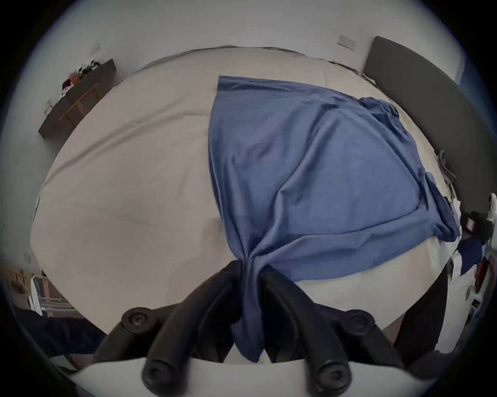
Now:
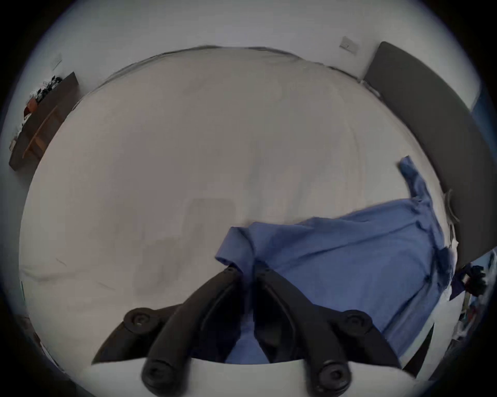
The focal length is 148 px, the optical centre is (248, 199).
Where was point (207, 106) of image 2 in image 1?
[233, 71]
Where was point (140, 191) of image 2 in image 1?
[197, 93]
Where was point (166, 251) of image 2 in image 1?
[208, 104]
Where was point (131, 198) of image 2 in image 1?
[191, 95]
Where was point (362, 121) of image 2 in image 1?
[341, 85]
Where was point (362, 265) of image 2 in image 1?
[321, 120]
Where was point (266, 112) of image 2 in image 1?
[267, 74]
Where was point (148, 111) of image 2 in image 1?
[197, 73]
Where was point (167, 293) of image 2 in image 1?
[203, 116]
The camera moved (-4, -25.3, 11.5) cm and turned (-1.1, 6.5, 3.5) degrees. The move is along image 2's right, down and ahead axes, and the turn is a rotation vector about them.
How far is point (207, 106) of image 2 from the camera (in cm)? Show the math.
In image 1: (233, 71)
Lens distortion: too large to triangulate
Depth by eye ≈ 23.6 cm
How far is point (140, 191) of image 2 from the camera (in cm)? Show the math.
In image 1: (197, 93)
Lens distortion: too large to triangulate
Depth by eye ≈ 15.5 cm
